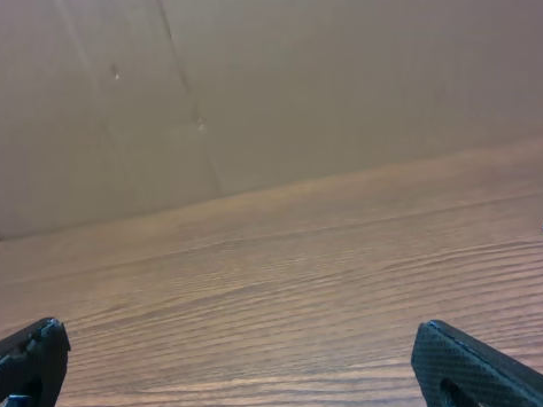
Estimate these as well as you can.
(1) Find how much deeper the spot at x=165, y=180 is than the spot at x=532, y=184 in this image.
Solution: 5.8 inches
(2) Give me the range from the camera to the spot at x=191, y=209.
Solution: 24.9 inches
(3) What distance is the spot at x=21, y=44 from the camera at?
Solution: 20.6 inches
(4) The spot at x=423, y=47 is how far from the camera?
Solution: 21.3 inches
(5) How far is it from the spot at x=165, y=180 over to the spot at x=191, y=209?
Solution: 2.6 inches
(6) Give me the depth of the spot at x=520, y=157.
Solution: 21.6 inches
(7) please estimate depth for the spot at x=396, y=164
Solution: 24.2 inches
